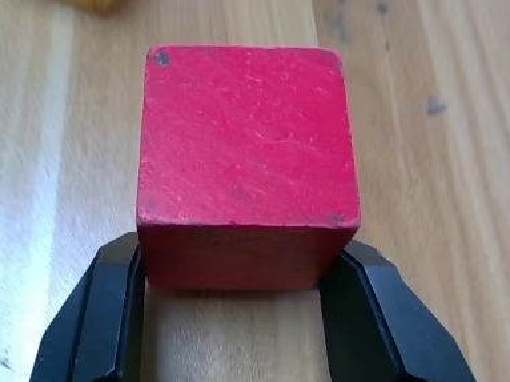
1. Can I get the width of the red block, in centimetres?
~4.1 centimetres
